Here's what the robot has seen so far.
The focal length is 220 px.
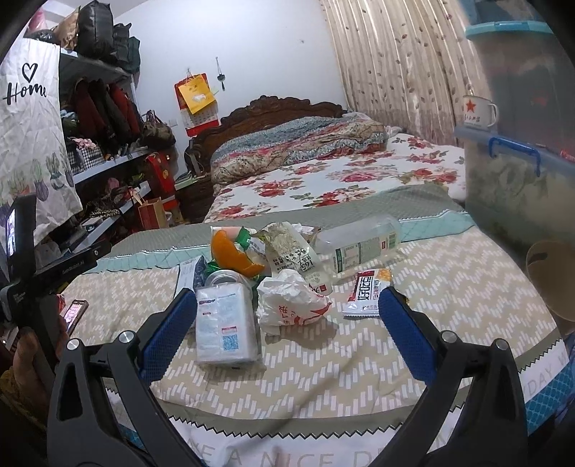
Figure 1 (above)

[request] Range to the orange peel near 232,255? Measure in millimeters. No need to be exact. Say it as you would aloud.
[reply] Two hundred eighty-four millimetres
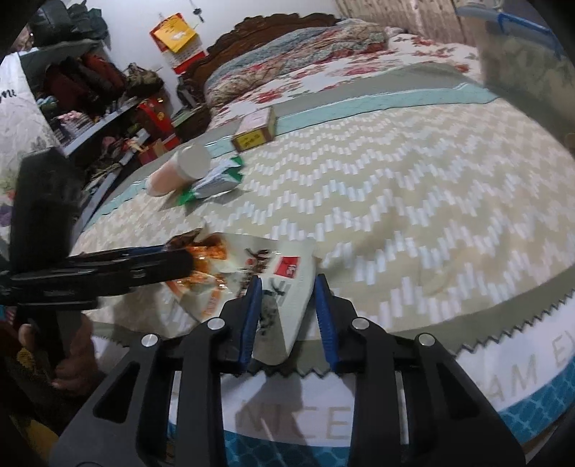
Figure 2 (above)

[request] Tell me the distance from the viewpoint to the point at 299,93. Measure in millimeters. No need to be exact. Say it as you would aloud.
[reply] Seven hundred three millimetres
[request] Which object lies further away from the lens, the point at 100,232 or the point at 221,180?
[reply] The point at 100,232
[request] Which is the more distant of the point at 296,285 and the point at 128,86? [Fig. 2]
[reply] The point at 128,86
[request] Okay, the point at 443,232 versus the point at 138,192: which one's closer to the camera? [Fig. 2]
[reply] The point at 443,232
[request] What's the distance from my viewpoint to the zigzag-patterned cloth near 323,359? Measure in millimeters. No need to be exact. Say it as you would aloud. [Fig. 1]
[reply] Two hundred three millimetres
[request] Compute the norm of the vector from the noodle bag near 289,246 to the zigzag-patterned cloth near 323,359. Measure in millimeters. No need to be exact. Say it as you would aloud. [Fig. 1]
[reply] One hundred fifty-six millimetres
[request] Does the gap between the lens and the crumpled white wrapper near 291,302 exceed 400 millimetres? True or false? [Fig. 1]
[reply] False
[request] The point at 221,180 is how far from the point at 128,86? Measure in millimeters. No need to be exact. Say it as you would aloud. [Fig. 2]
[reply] Two thousand one hundred twenty-three millimetres
